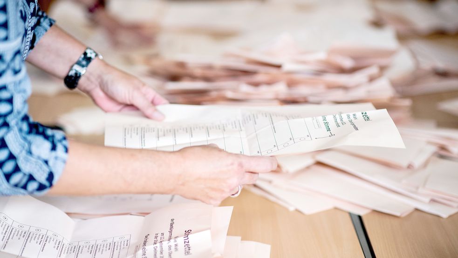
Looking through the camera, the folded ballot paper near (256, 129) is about seventy-nine centimetres away.
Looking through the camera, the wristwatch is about eighty-five centimetres away.
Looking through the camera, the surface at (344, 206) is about eighty-three centimetres away.
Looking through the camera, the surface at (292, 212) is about eighty-three centimetres away.
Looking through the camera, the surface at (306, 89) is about one hundred centimetres away.
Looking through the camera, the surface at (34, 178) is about sixty-three centimetres away.
